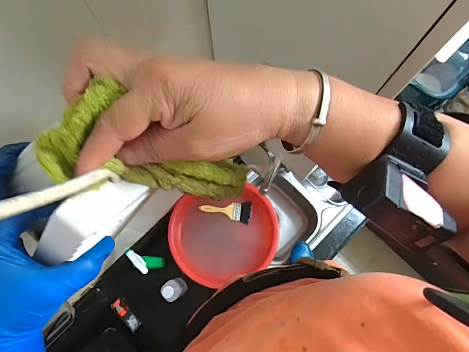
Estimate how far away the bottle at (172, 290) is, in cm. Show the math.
Opposite edges: (162, 297), (184, 281)
True size ~ 9.5 cm
Size in pixels = sqrt((184 - 162)**2 + (297 - 281)**2) = 27 px
Focal length ~ 320 px
Distance = focal length * true size / size in pixels = 320 * 9.5 / 27 = 112.6 cm
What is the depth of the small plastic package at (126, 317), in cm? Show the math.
Opposite edges: (114, 300), (138, 328)
True size ~ 13.1 cm
Size in pixels = sqrt((138 - 114)**2 + (328 - 300)**2) = 37 px
Distance = focal length * true size / size in pixels = 320 * 13.1 / 37 = 113.3 cm
